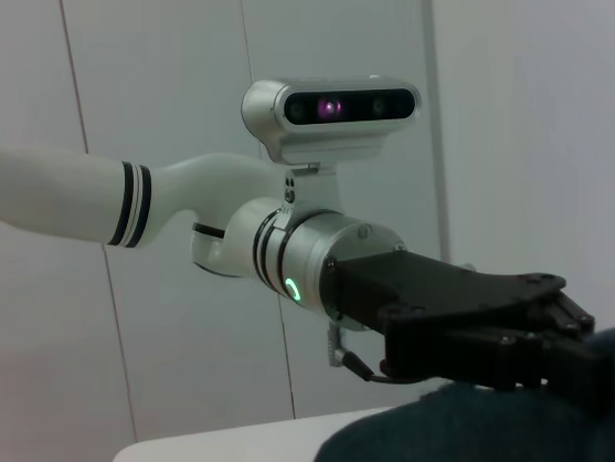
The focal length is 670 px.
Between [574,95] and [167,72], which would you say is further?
[167,72]

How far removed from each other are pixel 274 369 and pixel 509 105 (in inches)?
27.27

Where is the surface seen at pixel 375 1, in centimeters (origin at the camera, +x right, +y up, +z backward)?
(12.2, 40.9, -120.3)

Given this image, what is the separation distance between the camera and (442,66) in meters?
1.19

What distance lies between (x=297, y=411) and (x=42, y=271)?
575 mm

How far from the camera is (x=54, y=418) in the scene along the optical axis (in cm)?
135.8

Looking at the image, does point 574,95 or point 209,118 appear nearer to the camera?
point 574,95

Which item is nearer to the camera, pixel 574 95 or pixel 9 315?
pixel 574 95

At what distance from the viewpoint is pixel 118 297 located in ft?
4.32

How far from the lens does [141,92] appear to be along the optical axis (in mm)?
1192

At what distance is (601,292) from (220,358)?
30.30 inches

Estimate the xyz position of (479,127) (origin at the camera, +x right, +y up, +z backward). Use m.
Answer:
(0.278, 0.167, -1.082)

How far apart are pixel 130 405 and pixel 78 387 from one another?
4.29 inches

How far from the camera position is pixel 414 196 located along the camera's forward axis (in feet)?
4.13

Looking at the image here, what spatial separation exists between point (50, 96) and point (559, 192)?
2.836 feet

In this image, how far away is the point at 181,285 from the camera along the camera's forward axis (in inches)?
51.48

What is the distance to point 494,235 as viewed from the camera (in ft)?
3.59

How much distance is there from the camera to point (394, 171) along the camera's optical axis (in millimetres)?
1248

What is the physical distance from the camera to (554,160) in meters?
0.87

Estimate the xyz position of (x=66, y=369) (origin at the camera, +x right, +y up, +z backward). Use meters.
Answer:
(-0.480, -0.277, -1.341)

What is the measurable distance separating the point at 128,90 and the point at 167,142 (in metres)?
0.11
